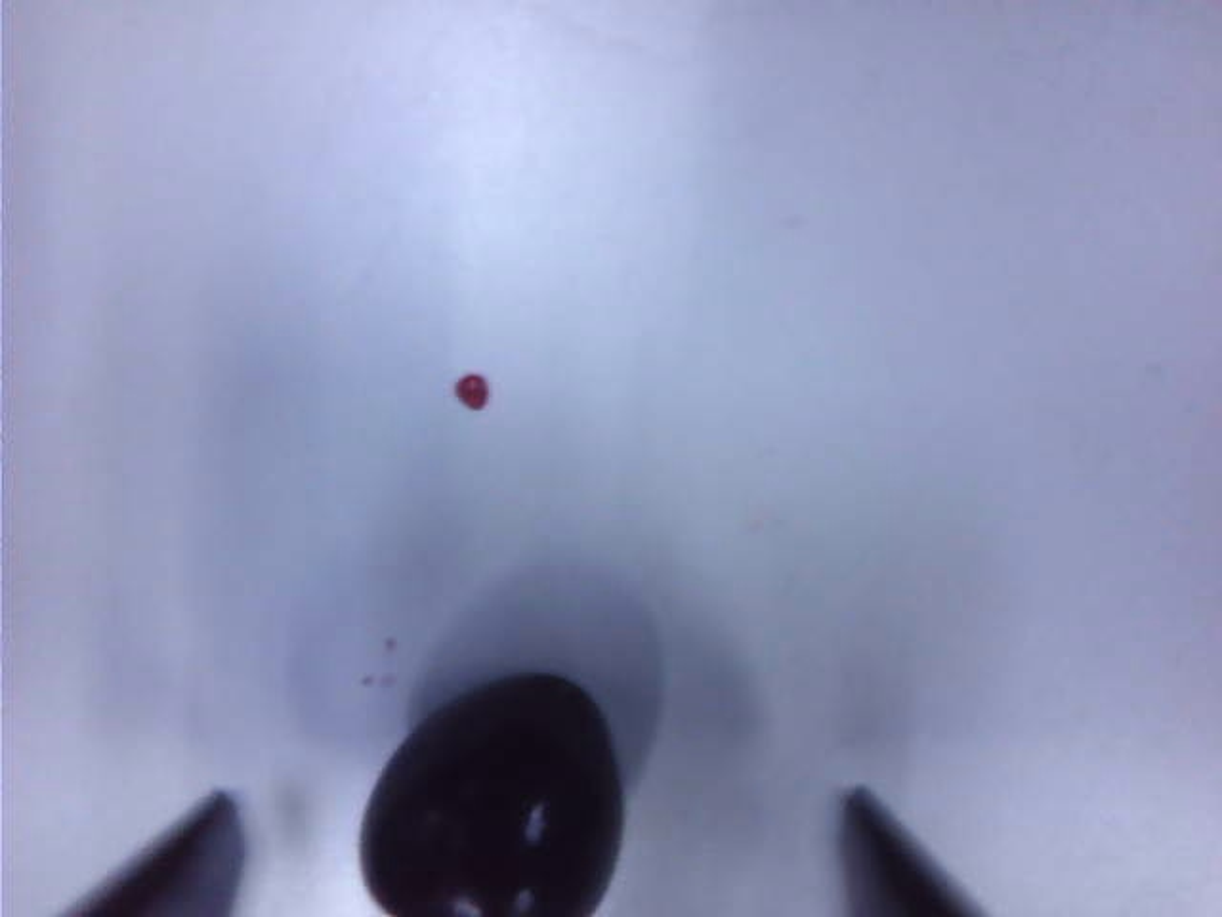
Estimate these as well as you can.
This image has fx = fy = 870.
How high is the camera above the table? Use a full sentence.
The camera is 4.4 inches above the table.
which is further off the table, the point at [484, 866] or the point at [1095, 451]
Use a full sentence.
The one that's higher is the point at [484, 866].
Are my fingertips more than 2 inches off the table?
no
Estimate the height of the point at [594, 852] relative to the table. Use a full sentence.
Measured up from the table, the point at [594, 852] is at 0.7 inches.
